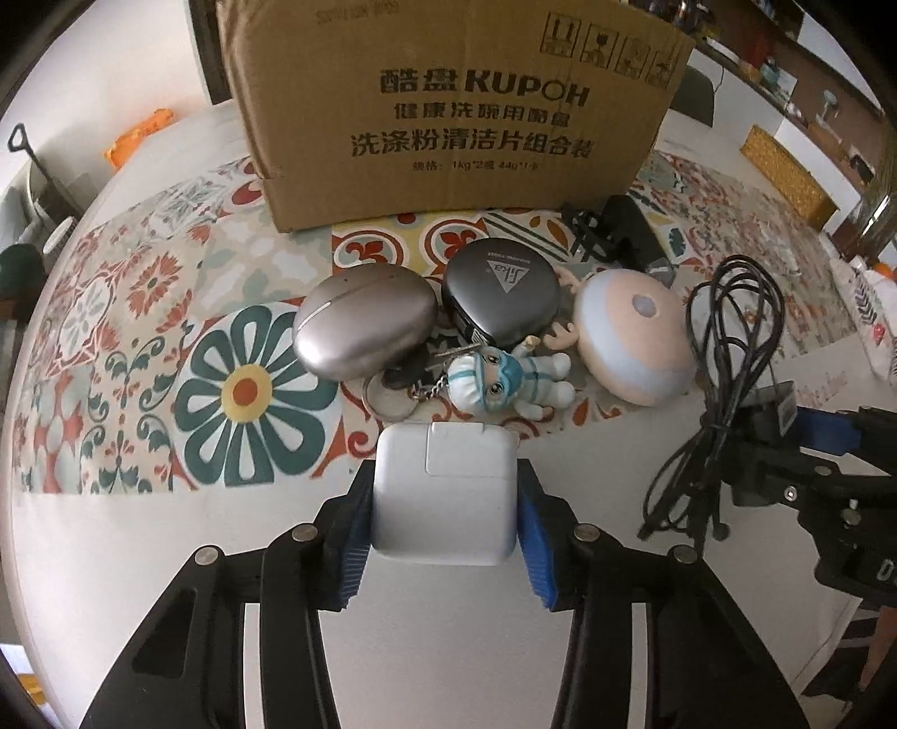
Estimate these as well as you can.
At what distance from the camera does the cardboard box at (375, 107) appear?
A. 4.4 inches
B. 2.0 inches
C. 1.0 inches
A
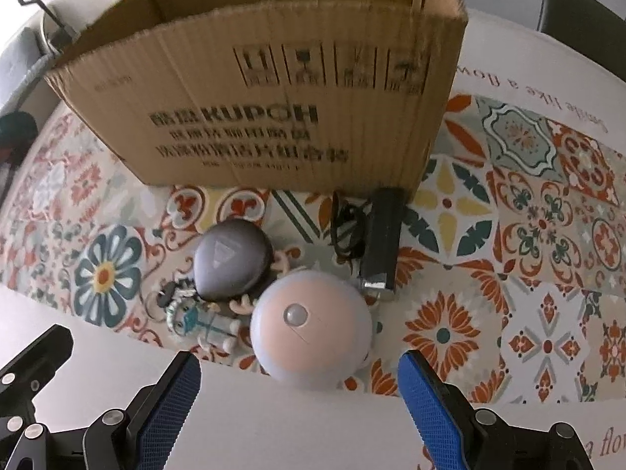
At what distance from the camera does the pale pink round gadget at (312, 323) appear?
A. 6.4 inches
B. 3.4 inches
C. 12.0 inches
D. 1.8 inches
A
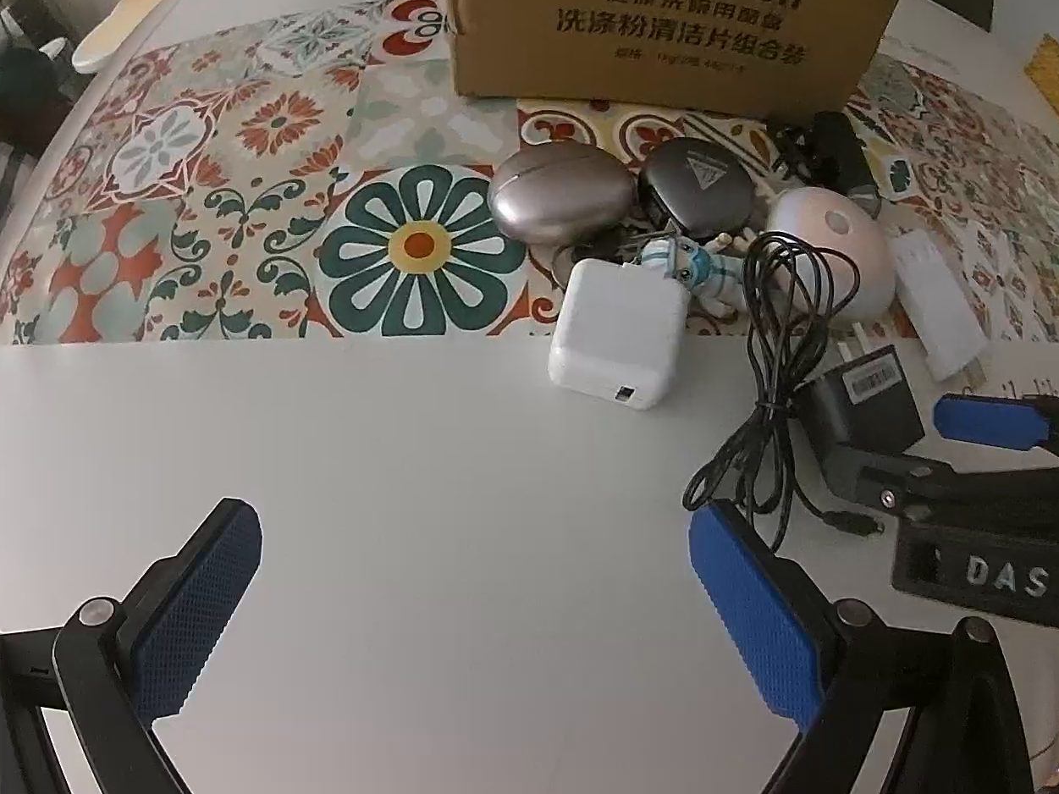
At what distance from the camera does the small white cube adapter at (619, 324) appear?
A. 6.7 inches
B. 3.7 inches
A
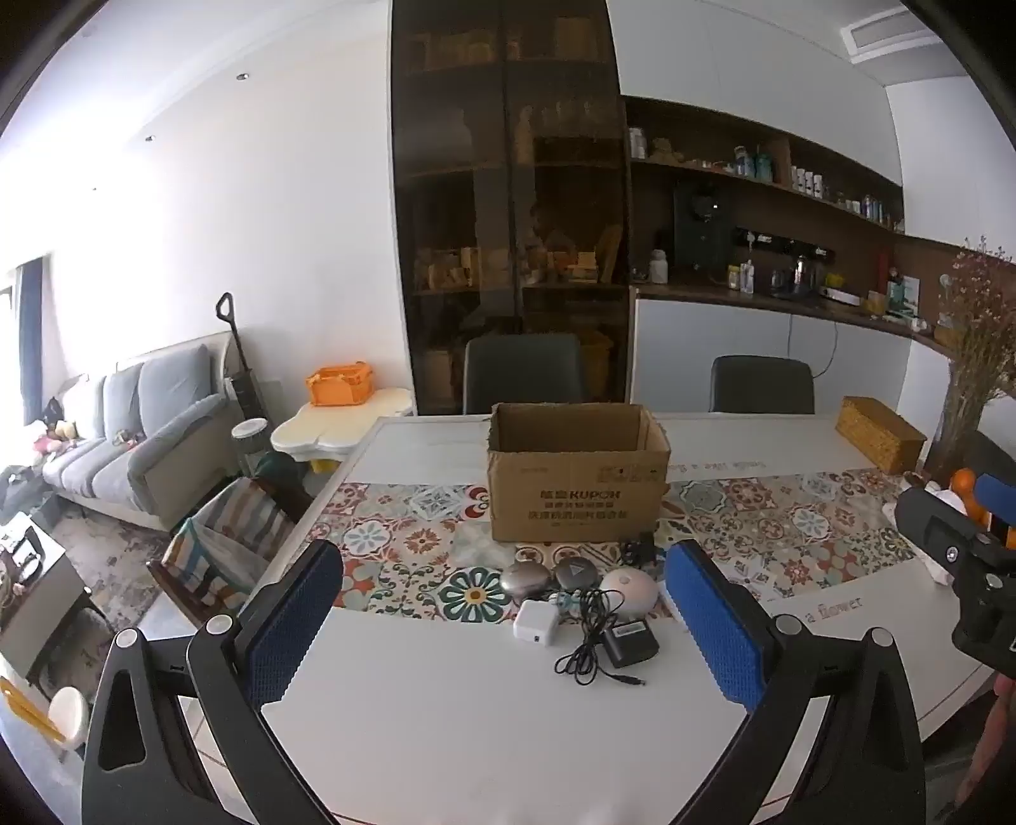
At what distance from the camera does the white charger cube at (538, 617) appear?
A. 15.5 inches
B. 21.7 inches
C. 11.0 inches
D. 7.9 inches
A
